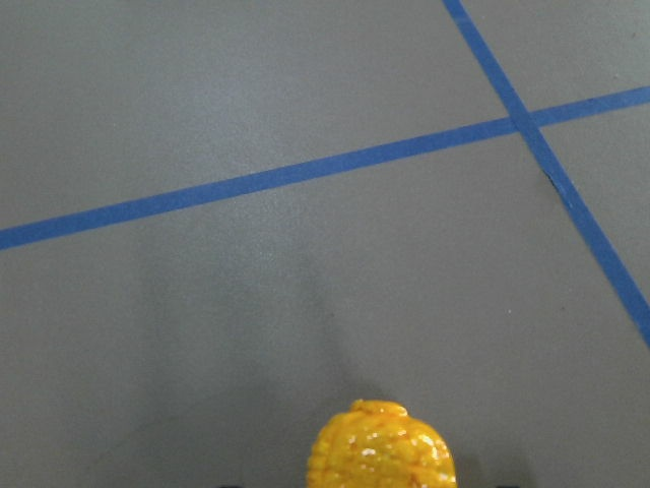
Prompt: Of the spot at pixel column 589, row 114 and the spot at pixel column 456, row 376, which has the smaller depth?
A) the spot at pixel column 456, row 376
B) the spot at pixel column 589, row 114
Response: A

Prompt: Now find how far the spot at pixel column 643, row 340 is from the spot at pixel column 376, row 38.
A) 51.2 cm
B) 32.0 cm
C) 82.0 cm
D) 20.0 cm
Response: D

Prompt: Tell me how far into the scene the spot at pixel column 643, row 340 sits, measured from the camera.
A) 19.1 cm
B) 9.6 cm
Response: A

